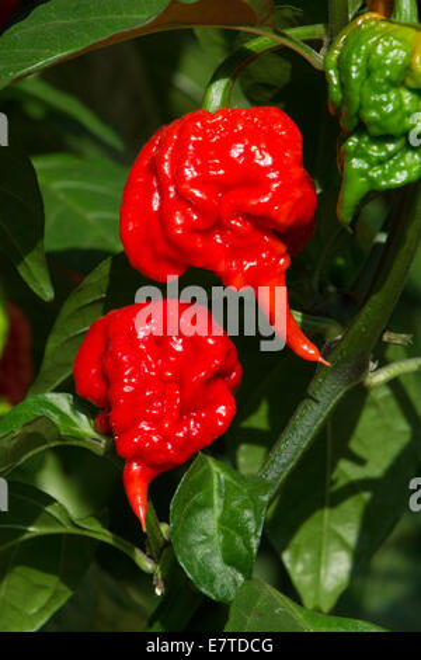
> How far does the green leaf at [282, 614] sit from the green stem at [250, 55]? Tell me briefly.
The distance is about 122 millimetres.
> Please give distance of the curved pepper tail at [286, 323] from the red chili pepper at [223, 204]. Tell me briefly.
29 millimetres
> Let me check the distance from point [368, 157] to point [218, 94]. Tell me briefly.
Around 39 millimetres, point to point.
